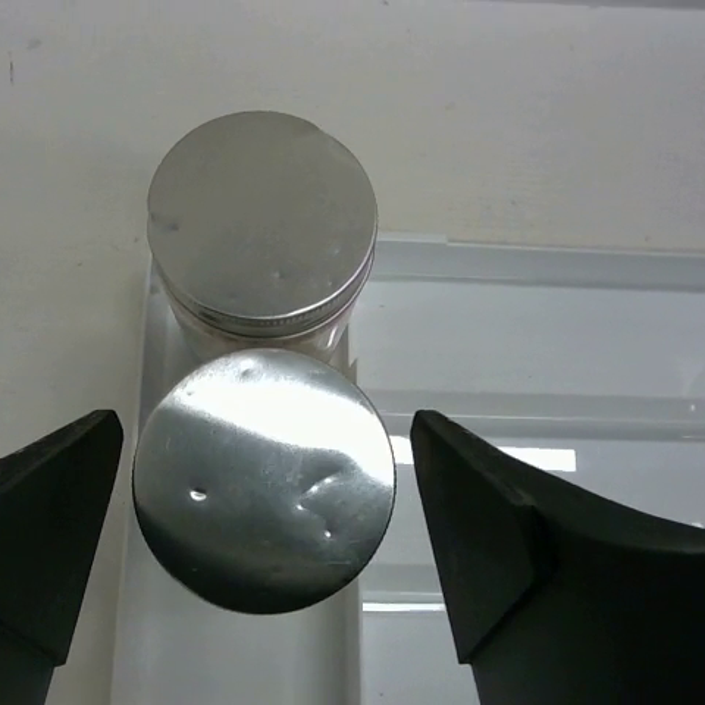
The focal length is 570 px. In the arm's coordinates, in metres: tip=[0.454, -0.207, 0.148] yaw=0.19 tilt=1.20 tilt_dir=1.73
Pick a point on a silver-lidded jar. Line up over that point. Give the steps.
Silver-lidded jar: pixel (265, 485)
Where the gripper would land: (263, 424)
Gap right in the image ≈ 0.000 m
Gap up in the image ≈ -0.017 m
Image right, in the arm's axes = (cos(yaw), sin(yaw)) = (cos(0.19), sin(0.19)) = (0.982, 0.189)
Image up, in the arm's axes = (-sin(yaw), cos(yaw)) = (-0.189, 0.982)
Move = gap right × image right + gap up × image up = 0.000 × (0.982, 0.189) + (-0.017) × (-0.189, 0.982) = (0.003, -0.017) m
Target = tip + move = (0.454, -0.207) + (0.003, -0.017) = (0.457, -0.224) m
Distance to move = √(0.003² + (-0.017)²) = 0.017 m
Lined up before moving (within 0.02 m)? 0.017 < 0.02, so yes
